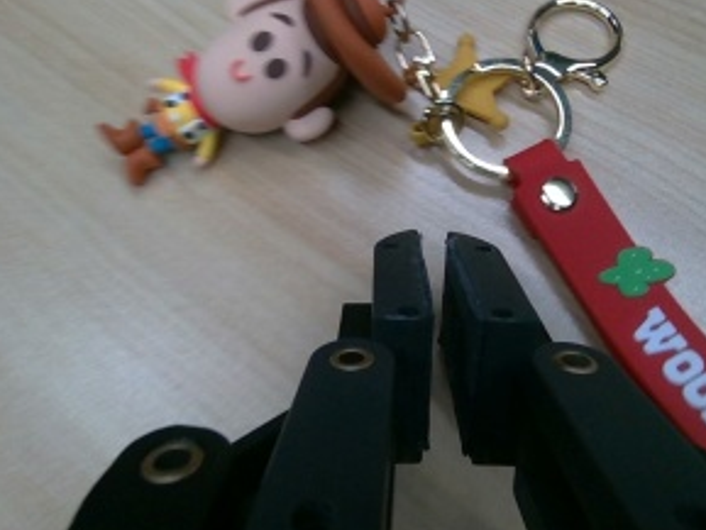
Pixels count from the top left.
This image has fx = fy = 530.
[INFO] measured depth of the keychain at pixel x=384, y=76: 4.3 in
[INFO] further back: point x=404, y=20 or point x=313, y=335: Point x=404, y=20
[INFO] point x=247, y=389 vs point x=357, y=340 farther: Point x=247, y=389
